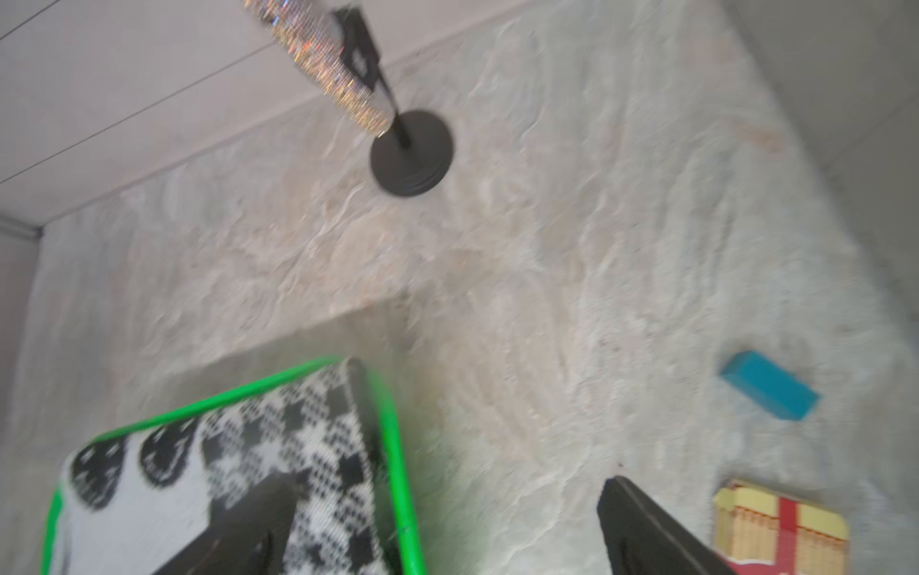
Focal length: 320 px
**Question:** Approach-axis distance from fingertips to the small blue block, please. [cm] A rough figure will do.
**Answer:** about 14 centimetres

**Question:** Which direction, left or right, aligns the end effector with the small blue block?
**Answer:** right

